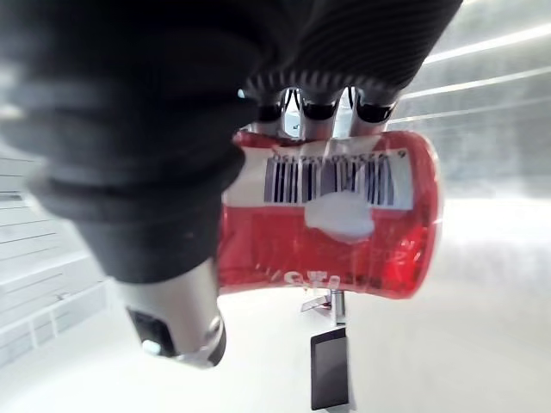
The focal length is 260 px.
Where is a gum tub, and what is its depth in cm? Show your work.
Position in the image: (336, 224)
Opposite edges: (327, 288), (333, 140)
Apparent size = sqrt((333 - 327)^2 + (288 - 140)^2) = 148 px
True size: about 5.9 cm
Distance = focal length * true size / apparent size = 260 * 5.9 / 148 = 10.4 cm
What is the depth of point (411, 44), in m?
0.069
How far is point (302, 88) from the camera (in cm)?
8.3
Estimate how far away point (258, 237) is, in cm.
10.0
